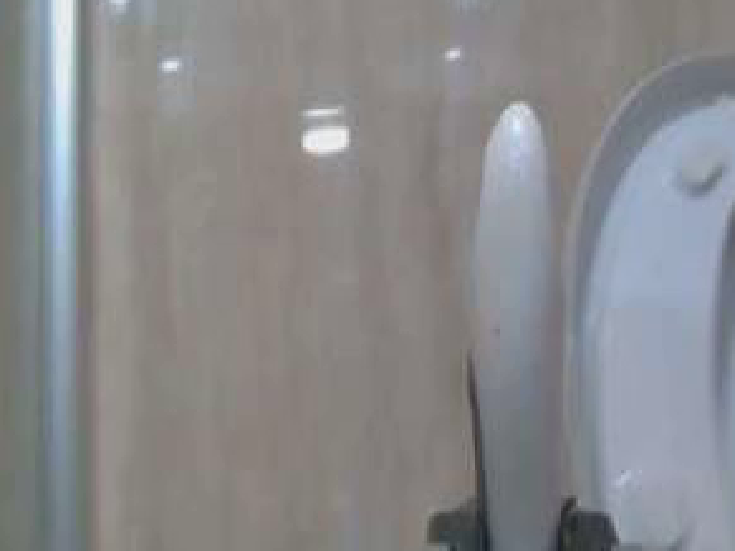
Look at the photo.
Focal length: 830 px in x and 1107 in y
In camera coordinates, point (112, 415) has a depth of 0.777 meters.
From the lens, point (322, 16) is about 0.888 meters away.
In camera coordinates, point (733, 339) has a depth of 0.553 meters.
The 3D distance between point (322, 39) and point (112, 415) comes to 0.353 meters.
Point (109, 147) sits 0.849 meters from the camera.
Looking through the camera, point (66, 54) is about 0.839 meters away.
